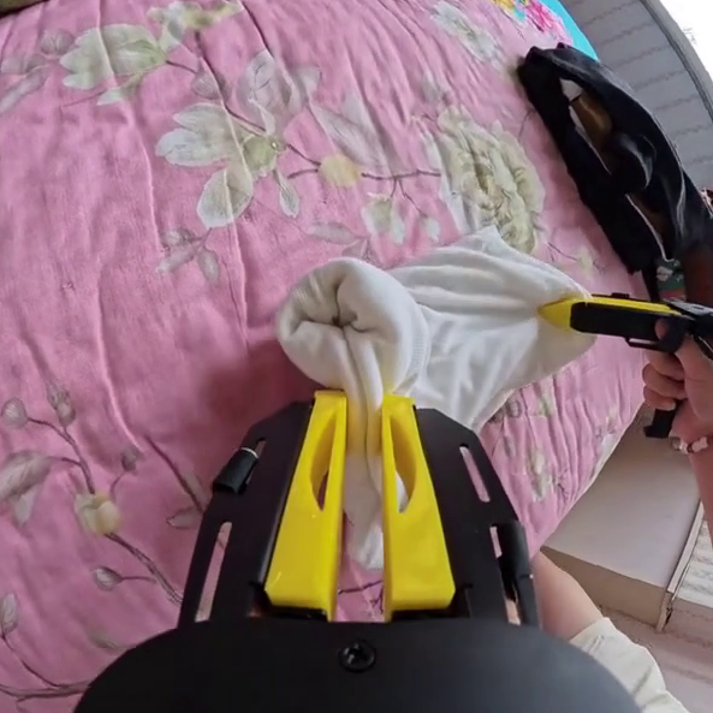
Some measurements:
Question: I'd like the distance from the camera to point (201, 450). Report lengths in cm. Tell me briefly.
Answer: Roughly 18.7cm.

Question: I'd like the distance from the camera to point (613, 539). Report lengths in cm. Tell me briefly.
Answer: Roughly 101.5cm.

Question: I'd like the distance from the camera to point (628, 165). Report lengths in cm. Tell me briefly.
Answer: Roughly 35.6cm.

